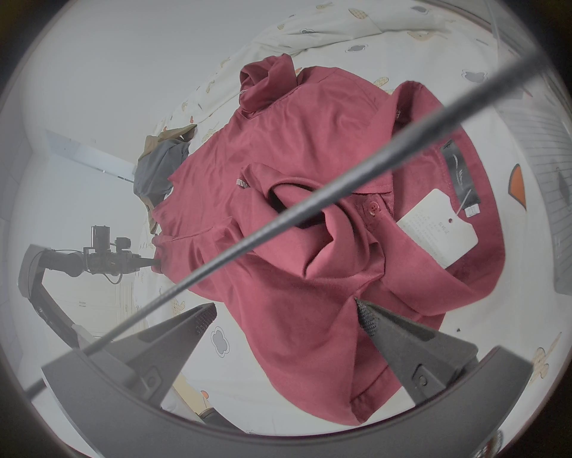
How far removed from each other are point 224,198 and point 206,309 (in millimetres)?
196

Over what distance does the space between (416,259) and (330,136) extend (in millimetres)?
150

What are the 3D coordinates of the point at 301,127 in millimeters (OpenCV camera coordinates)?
(21, -130, 174)

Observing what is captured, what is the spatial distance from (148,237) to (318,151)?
88.3 cm

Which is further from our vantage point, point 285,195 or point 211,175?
point 211,175

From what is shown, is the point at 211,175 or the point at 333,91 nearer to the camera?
the point at 333,91

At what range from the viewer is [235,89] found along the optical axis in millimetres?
397

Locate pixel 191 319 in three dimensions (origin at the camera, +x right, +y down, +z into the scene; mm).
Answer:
(-49, 46, 65)

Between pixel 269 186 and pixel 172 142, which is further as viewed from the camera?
pixel 172 142

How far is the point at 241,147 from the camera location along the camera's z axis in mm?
239

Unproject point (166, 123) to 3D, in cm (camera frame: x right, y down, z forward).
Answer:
(-84.7, -75.2, 78.8)

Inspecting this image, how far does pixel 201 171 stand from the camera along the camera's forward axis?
308mm

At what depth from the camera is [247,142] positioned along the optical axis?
232 millimetres

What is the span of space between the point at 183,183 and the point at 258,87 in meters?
0.329

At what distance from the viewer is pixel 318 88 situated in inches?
6.63

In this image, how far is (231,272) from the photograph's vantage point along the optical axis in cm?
15.8

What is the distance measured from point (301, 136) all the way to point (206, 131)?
1.532ft

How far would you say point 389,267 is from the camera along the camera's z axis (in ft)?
0.301

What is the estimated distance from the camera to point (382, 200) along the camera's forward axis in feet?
0.329

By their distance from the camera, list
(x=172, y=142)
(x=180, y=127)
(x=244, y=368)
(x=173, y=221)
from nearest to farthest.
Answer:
(x=244, y=368)
(x=173, y=221)
(x=172, y=142)
(x=180, y=127)

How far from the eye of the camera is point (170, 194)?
18.56 inches

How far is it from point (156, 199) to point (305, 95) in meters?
0.685

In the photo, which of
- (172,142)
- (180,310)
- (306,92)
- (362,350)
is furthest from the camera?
(172,142)
